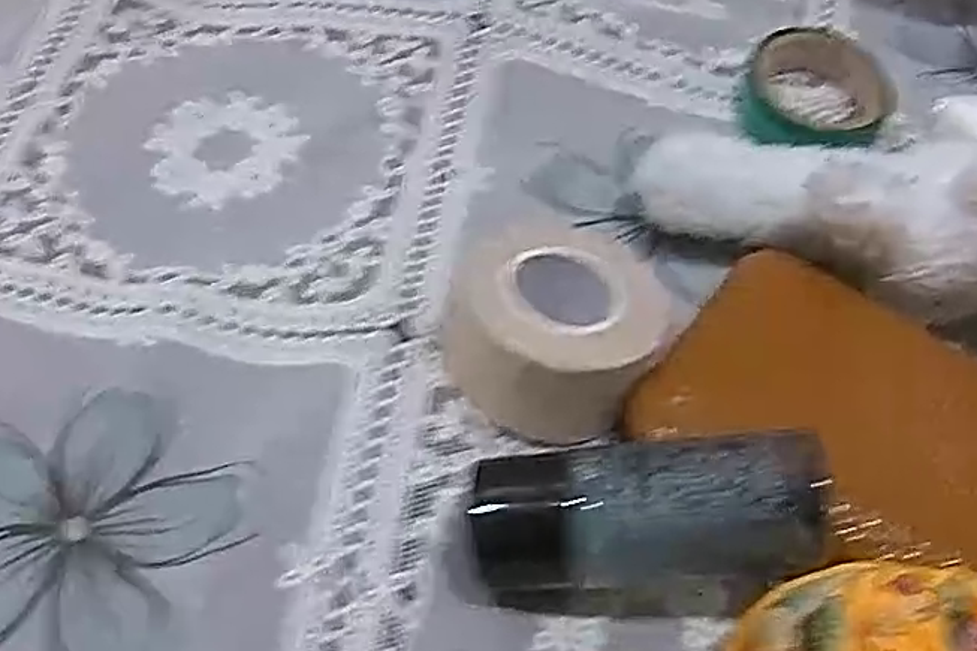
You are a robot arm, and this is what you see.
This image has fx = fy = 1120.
If this photo were mirrored by mistake, on which side of the green tape roll seen at (819, 87) would the dark bottle seen at (651, 514) appear, left or right? Answer: right
If the picture were flipped upside down, would the green tape roll seen at (819, 87) be above the dark bottle seen at (651, 514)? Answer: no
If the beige tape roll seen at (554, 319) and the green tape roll seen at (819, 87) traded places in a tray, with the beige tape roll seen at (554, 319) moving to where the green tape roll seen at (819, 87) is, which way in the image would the beige tape roll seen at (554, 319) move, left or right? Answer: right
For an observer way out past the green tape roll seen at (819, 87) and the dark bottle seen at (651, 514), facing the camera, which would be the background object, the dark bottle seen at (651, 514) or the green tape roll seen at (819, 87)? Answer: the dark bottle
